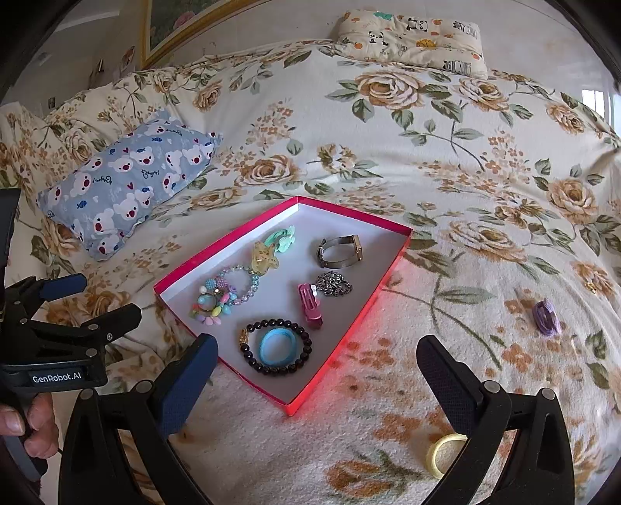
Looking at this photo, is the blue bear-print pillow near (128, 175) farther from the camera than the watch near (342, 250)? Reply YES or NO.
YES
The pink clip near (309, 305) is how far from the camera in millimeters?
231 mm
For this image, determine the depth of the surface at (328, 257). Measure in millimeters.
307 mm
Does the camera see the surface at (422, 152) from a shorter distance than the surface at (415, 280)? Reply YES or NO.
NO
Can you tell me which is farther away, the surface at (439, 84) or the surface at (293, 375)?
the surface at (439, 84)
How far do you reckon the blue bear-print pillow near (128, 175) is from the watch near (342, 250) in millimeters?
554 mm
